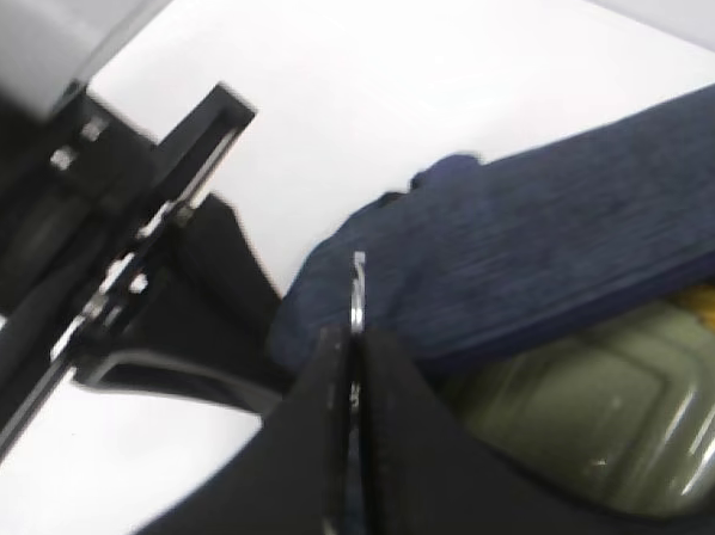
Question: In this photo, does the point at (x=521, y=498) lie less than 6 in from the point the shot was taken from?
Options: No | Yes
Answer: Yes

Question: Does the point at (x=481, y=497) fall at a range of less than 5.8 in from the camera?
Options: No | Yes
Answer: Yes

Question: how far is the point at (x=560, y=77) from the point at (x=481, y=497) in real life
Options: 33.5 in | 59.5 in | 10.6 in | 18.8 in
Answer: 18.8 in

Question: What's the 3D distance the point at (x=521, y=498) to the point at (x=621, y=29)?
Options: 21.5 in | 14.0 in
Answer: 21.5 in

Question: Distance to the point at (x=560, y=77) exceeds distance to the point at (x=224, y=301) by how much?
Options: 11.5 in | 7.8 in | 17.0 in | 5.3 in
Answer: 11.5 in

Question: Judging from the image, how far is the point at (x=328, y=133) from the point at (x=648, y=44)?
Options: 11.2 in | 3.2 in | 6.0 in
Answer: 11.2 in

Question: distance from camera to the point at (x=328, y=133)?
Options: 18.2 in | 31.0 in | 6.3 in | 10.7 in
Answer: 18.2 in

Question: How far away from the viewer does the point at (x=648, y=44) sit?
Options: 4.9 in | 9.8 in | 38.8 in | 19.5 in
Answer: 19.5 in

